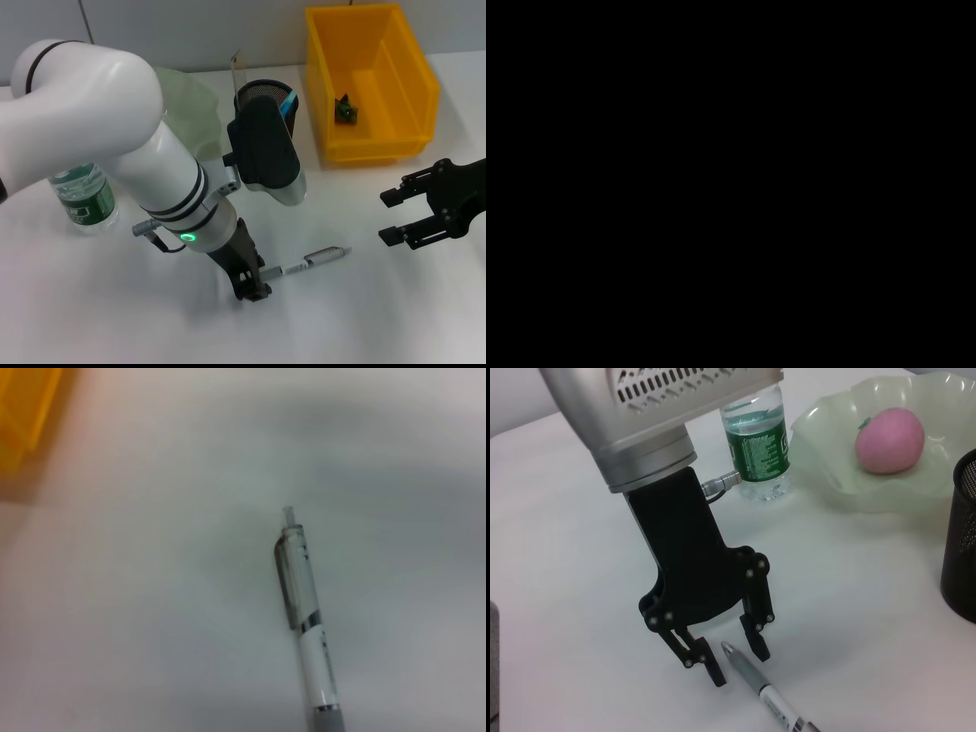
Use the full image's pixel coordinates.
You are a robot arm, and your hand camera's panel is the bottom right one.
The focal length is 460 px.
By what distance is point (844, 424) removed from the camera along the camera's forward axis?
0.51 metres

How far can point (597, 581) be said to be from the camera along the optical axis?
44.4 centimetres

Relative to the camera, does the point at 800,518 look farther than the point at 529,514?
No

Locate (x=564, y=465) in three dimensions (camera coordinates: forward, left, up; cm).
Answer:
(63.7, 23.8, 11.8)

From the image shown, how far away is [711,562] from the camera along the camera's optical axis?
0.25m

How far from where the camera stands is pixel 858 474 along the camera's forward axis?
1.569ft

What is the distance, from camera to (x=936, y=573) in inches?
14.55

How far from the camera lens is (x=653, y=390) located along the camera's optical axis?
195 mm

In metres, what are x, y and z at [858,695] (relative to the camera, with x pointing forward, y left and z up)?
(0.307, -0.080, -0.096)

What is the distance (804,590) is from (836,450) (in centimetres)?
19.4

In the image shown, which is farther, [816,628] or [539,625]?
[539,625]

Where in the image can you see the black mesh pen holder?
(961, 542)

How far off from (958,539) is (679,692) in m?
0.22

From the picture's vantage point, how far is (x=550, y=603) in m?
0.43

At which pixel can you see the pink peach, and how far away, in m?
(890, 440), 0.438 m

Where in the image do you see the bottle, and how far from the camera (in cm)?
[755, 444], 43.4 cm

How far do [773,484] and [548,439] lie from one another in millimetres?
422

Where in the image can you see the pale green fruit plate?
(831, 482)

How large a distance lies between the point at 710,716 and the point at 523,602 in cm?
23.4

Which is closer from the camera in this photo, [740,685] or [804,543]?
[740,685]

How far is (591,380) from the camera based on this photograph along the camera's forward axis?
184mm
